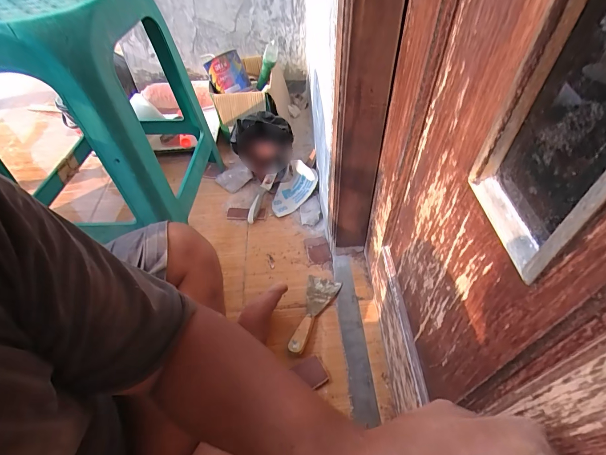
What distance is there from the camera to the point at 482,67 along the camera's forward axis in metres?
0.25

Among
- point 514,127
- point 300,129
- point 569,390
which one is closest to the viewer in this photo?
point 569,390

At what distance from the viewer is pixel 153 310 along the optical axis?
0.866ft

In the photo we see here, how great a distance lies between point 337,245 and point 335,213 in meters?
0.09

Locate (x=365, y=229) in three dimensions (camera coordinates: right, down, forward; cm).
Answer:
(12.5, 0.5, 64.8)

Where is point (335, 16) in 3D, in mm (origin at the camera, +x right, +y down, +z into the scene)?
(41, -267, 412)

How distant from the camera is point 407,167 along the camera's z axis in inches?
16.54

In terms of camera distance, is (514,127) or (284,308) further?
(284,308)

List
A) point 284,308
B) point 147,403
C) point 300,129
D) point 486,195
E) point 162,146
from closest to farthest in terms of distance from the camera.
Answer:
point 486,195, point 147,403, point 284,308, point 162,146, point 300,129

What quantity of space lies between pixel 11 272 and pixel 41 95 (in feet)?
4.44

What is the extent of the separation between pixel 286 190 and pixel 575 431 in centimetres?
73.4

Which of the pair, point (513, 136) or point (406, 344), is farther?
point (406, 344)

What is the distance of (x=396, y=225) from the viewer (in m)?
0.48

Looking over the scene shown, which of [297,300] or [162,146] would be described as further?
[162,146]

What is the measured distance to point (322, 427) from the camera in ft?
0.76

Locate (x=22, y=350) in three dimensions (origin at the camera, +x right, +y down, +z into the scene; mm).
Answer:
(-155, 68, 180)

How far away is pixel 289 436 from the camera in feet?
0.76

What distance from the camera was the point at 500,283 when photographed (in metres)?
0.23

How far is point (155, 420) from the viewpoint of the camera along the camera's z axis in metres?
0.40

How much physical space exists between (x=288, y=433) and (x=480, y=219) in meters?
0.22

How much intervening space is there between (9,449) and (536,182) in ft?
1.10

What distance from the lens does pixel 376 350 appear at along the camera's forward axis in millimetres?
566

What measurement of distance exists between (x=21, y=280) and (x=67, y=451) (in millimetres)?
116
